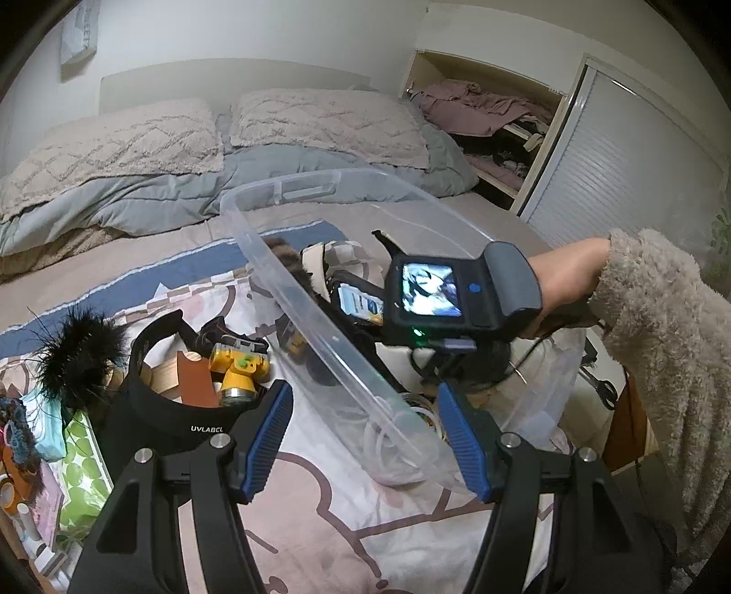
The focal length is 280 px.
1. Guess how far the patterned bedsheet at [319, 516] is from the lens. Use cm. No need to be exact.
24
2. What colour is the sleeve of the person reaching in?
Greyish beige
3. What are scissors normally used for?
They are used for cutting things such as paper or fabric.
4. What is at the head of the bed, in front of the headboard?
Quilted pillows are lying there.
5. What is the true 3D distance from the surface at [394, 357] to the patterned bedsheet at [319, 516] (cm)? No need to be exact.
20
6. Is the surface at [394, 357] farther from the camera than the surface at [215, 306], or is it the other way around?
surface at [215, 306]
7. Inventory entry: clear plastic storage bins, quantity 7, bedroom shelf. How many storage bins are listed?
The entry lists 7 storage bins.
